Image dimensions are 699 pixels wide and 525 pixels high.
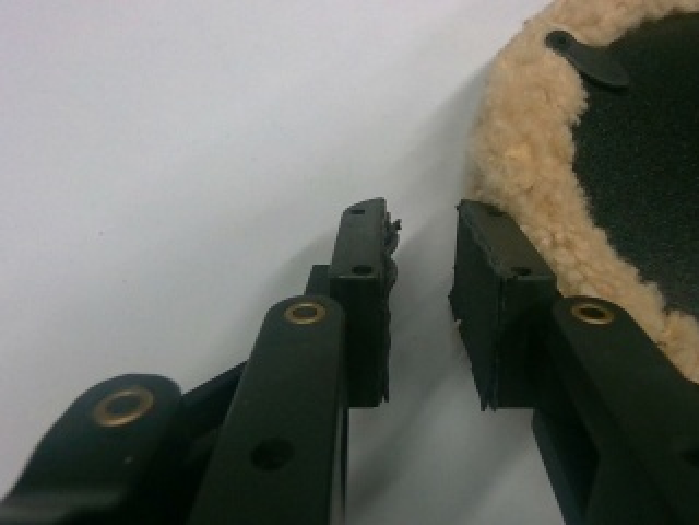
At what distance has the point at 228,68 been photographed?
0.454ft

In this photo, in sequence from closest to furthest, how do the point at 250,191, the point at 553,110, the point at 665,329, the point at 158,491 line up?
the point at 158,491, the point at 665,329, the point at 553,110, the point at 250,191

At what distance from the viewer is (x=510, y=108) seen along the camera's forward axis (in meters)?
0.098

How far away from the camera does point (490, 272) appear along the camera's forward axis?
75 mm

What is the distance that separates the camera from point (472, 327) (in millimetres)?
86

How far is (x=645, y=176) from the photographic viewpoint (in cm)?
9.2

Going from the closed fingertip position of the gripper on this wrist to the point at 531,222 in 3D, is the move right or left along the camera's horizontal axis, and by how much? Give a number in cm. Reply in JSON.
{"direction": "right", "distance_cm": 1.9}

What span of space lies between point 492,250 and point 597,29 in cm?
7.0

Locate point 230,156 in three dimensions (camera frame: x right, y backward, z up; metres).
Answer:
(-0.031, -0.127, 0.028)

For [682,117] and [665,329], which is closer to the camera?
[665,329]

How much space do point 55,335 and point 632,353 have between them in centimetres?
11.3

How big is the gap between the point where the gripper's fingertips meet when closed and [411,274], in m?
0.010

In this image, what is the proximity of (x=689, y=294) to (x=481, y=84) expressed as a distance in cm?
8.2

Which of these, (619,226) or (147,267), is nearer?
(619,226)

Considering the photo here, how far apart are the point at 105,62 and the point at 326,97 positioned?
0.208 feet

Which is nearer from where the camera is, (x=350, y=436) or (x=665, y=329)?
(x=665, y=329)

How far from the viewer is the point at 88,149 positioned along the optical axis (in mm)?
129

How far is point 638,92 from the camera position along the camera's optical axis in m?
0.101

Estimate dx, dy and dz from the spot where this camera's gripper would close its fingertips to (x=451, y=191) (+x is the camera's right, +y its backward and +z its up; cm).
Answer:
(1.2, -1.4, 1.4)

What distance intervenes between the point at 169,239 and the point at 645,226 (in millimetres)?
105

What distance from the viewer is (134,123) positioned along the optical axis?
0.432 ft

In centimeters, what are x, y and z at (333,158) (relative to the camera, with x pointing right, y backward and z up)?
(-0.4, -12.6, 2.7)

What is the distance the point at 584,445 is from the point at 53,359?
0.348ft

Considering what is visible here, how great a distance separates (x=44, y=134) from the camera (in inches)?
5.15

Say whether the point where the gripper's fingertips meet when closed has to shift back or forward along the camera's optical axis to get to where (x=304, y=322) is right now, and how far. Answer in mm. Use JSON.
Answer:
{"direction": "back", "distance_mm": 33}

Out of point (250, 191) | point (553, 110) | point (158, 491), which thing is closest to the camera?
point (158, 491)

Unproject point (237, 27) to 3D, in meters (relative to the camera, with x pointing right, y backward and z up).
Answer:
(-0.033, -0.144, 0.070)
